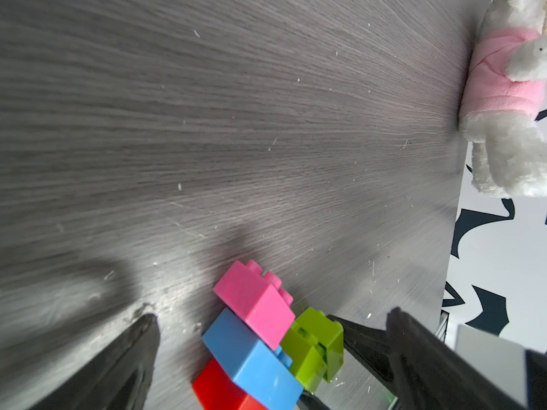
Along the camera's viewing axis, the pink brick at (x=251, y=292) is twelve centimetres out.
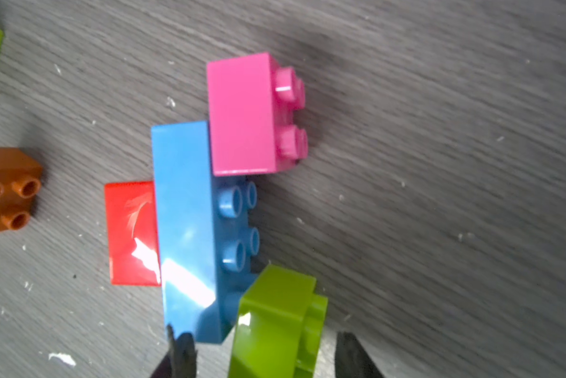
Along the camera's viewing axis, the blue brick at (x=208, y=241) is nine centimetres out.
